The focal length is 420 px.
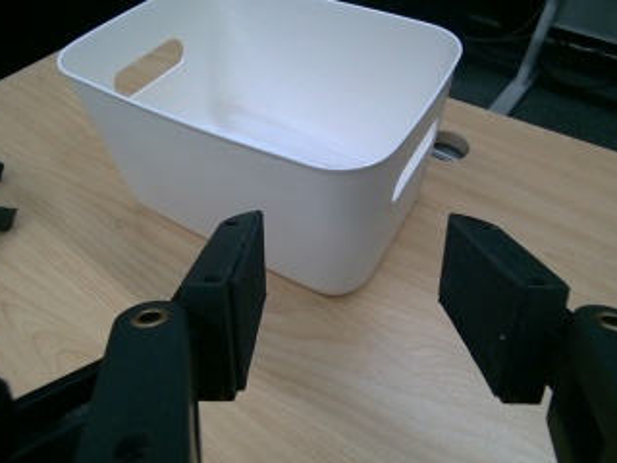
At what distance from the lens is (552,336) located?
7.2 cm

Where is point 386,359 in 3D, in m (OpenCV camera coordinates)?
(0.057, 0.093, 0.303)

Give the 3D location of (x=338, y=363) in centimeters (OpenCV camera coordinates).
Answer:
(2.2, 9.6, 30.3)

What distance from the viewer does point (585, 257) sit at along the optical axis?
0.35 meters

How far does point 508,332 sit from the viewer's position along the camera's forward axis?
0.07m

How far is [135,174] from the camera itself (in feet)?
1.12

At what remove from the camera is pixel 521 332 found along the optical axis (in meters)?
0.07

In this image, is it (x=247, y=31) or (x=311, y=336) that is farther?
(x=247, y=31)

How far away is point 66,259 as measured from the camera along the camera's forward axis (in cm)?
37.2

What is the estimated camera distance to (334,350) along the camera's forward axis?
0.31 m

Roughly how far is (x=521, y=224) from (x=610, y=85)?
1.71 metres

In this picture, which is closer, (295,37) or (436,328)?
(436,328)

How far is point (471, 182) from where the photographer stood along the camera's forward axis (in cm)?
40.9

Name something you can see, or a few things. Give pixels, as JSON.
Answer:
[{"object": "slot handle", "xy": [415, 161]}]

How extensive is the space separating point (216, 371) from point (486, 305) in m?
0.05

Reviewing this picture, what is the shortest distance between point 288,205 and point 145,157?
12.3 centimetres

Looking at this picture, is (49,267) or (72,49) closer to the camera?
(72,49)

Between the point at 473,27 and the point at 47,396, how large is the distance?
2199 mm
